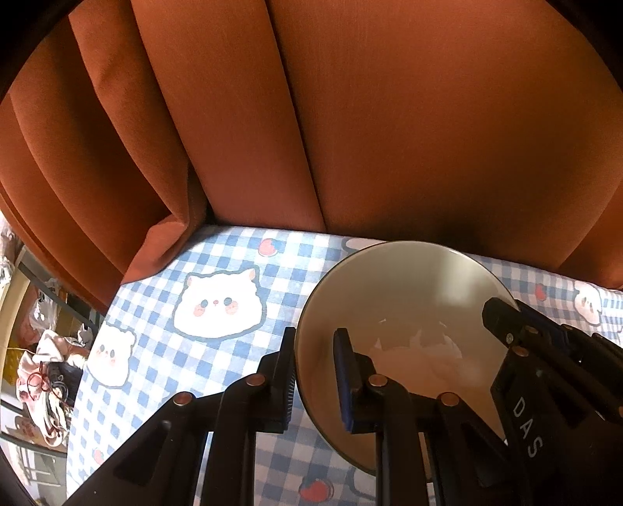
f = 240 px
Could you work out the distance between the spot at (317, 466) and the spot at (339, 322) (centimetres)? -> approximately 12.2 cm
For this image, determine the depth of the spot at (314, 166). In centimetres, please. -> approximately 19.4 cm
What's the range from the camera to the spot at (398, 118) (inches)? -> approximately 5.4 in
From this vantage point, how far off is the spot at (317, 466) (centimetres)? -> approximately 13.8 cm
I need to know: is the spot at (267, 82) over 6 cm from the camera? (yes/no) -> yes
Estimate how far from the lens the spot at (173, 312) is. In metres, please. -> approximately 0.224 m
